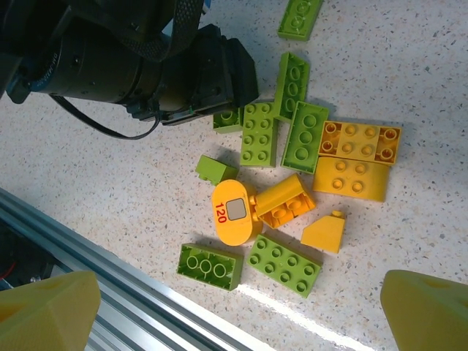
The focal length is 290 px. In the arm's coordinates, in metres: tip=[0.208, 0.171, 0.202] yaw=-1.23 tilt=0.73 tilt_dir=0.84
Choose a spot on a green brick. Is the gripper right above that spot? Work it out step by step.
Green brick: at (284, 265)
Where the gripper would land: (314, 248)
Gap right in the picture ~ -0.030 m
Gap up in the picture ~ -0.016 m
Picture right, in the arm's axes = (cos(yaw), sin(yaw)) = (cos(-1.23), sin(-1.23)) = (0.334, -0.942)
Picture up, in the arm's axes = (-sin(yaw), cos(yaw)) = (0.942, 0.334)
Move = gap right * picture right + gap up * picture up = -0.030 * (0.334, -0.942) + (-0.016) * (0.942, 0.334) = (-0.025, 0.023) m
Goal = tip + move = (0.208, 0.171) + (-0.025, 0.023) = (0.183, 0.194) m
Length of the move = sqrt((-0.025)**2 + 0.023**2) = 0.034 m
Lined up (within 0.02 m)? 0.034 >= 0.02, so no
